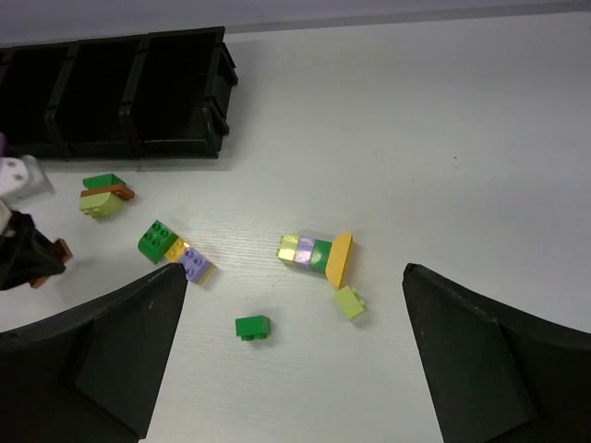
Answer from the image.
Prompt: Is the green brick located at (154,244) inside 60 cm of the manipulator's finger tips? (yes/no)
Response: yes

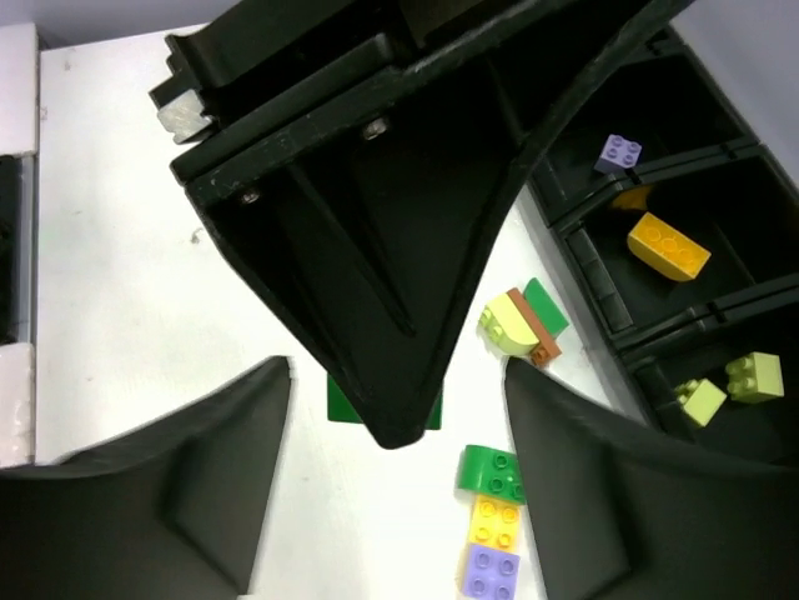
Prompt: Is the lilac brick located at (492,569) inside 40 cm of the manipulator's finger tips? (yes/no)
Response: yes

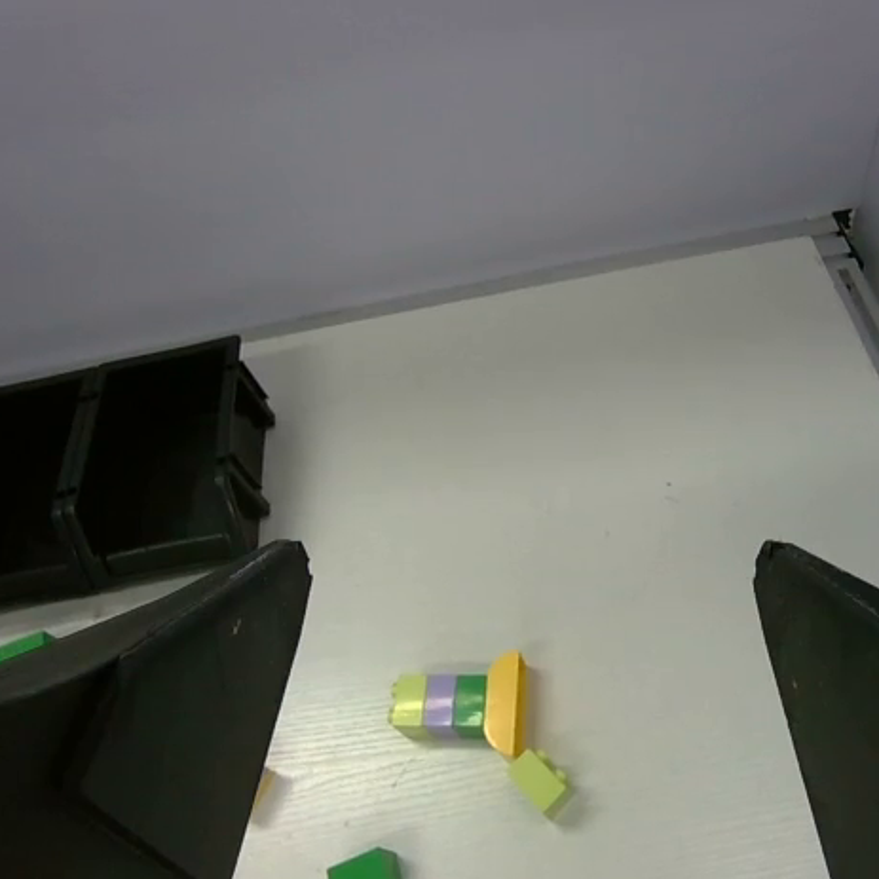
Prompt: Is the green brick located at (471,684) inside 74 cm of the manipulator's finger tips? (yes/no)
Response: yes

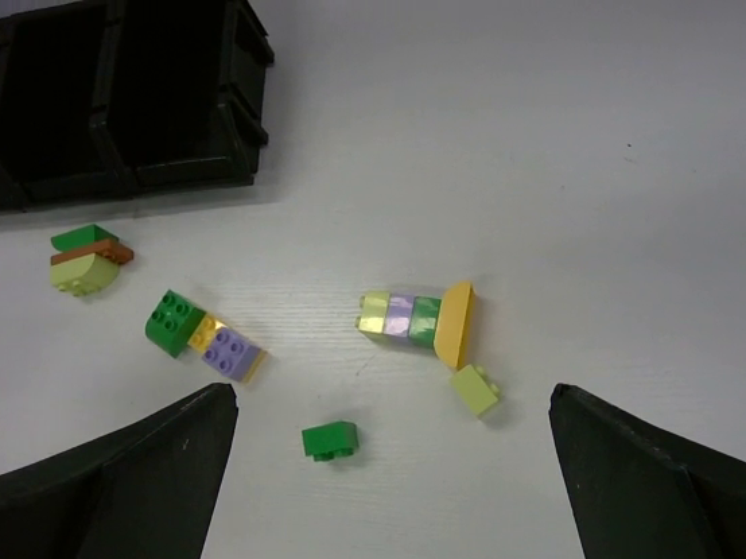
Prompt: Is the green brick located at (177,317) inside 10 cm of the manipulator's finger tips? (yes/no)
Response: no

